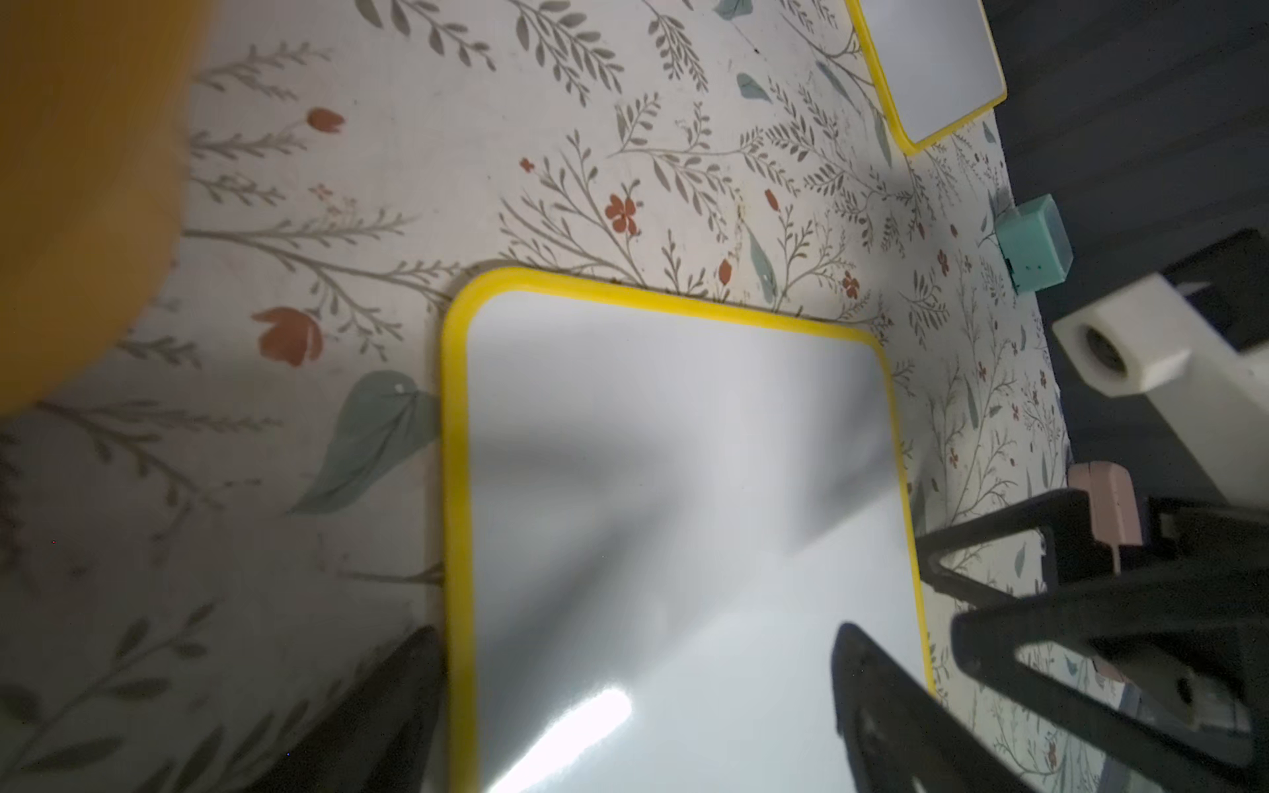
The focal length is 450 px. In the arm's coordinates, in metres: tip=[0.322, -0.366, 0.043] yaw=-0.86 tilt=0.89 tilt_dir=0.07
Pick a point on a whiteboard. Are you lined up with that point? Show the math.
Whiteboard: at (676, 493)
Going straight down, the gripper lands at: (576, 621)
Gap right in the image ~ 0.034 m
Gap up in the image ~ 0.030 m
Image right, in the arm's axes = (cos(yaw), sin(yaw)) = (cos(-0.86), sin(-0.86)) = (0.652, -0.758)
Image up, in the arm's axes = (-sin(yaw), cos(yaw)) = (0.758, 0.652)
Move = gap right * image right + gap up * image up = 0.034 * (0.652, -0.758) + 0.030 * (0.758, 0.652) = (0.045, -0.006) m
Target = tip + move = (0.322, -0.366) + (0.045, -0.006) = (0.367, -0.372) m
Length of the move = sqrt(0.045**2 + (-0.006)**2) = 0.045 m
Lined up (within 0.02 m)? 0.045 >= 0.02, so no
